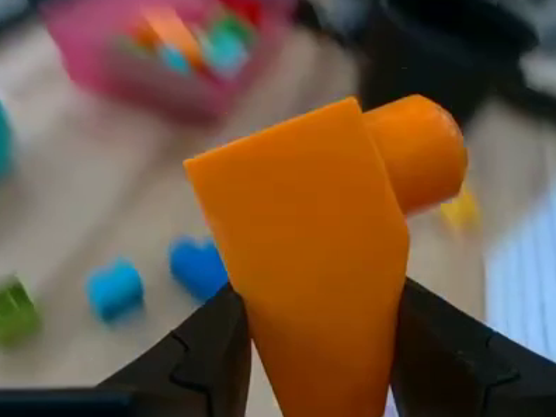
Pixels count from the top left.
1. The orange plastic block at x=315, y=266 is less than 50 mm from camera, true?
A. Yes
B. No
B
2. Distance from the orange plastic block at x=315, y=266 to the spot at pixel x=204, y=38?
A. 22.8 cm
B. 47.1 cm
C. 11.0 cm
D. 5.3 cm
B
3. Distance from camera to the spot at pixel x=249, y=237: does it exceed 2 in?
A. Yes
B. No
A
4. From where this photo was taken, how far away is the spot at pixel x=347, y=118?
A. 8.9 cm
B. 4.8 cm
A
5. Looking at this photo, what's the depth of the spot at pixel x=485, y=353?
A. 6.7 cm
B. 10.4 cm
A
